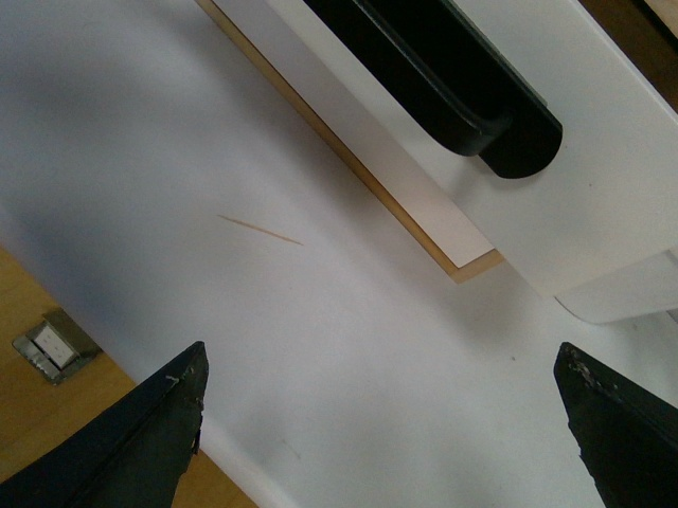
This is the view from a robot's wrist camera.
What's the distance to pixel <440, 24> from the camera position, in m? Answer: 0.135 m from the camera.
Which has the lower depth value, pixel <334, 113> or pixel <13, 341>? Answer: I'd say pixel <334, 113>.
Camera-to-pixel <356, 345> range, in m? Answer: It's 0.273 m away.
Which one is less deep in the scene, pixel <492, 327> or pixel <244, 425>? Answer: That would be pixel <244, 425>.
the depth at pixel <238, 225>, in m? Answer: Around 0.272 m.
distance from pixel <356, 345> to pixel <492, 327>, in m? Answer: It's about 0.140 m.
